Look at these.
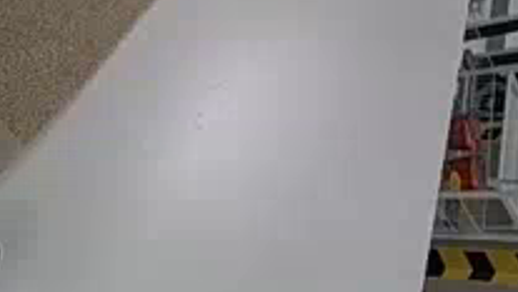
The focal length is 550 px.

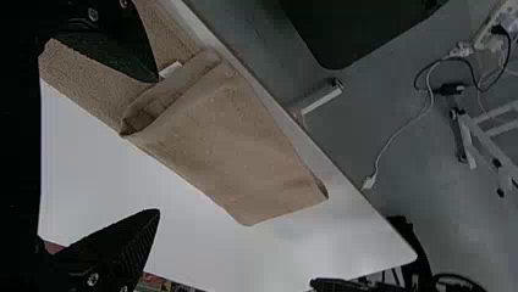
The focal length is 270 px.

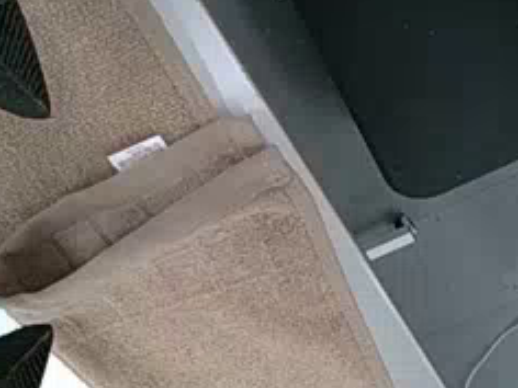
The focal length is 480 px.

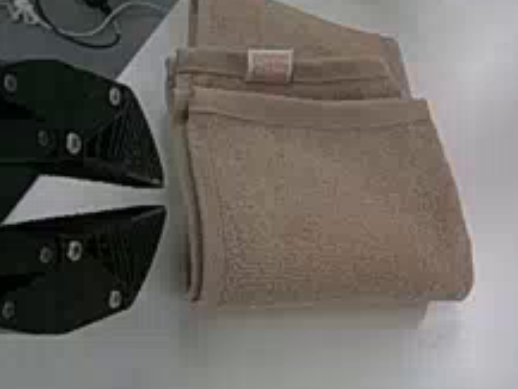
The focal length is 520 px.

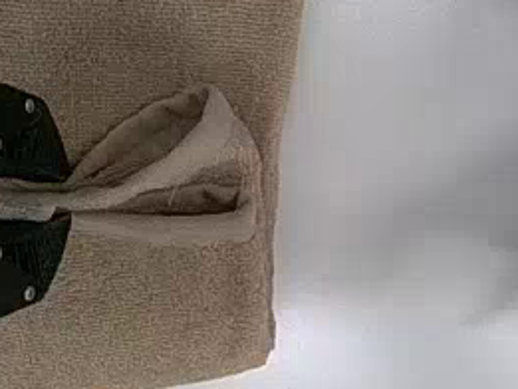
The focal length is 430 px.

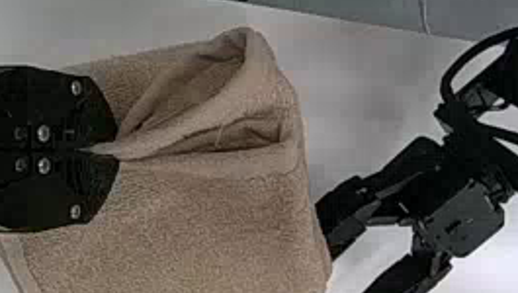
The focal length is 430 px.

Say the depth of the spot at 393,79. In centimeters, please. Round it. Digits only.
36
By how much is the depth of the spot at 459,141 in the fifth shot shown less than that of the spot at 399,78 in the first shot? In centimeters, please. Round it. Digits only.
29
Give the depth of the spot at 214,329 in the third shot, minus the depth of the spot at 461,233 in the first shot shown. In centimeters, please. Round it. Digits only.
-155
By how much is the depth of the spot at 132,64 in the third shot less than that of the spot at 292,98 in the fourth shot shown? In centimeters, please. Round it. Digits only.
13
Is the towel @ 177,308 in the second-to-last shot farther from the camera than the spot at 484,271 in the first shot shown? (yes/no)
No
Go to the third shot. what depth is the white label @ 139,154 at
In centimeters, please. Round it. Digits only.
22
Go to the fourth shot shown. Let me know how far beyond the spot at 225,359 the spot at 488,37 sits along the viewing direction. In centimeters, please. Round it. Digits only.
31
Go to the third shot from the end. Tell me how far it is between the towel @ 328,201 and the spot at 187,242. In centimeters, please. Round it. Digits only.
8
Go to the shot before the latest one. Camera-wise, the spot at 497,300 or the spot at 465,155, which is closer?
spot at 465,155
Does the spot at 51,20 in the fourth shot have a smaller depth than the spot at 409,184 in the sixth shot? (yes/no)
No
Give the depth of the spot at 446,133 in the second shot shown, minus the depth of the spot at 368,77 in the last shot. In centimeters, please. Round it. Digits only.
113
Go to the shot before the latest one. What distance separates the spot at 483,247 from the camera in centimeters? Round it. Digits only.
32
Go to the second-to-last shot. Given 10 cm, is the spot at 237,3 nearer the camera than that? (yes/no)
No
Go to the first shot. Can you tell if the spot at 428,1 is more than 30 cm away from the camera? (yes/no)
Yes
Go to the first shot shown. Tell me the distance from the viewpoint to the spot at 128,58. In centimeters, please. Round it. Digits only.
30
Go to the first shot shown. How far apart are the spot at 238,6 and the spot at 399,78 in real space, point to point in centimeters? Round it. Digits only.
25
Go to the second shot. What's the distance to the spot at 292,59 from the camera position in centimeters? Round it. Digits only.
114
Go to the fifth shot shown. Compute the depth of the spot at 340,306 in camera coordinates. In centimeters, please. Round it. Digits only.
30
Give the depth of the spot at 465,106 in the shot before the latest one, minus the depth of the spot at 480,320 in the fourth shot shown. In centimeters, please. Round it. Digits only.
-6
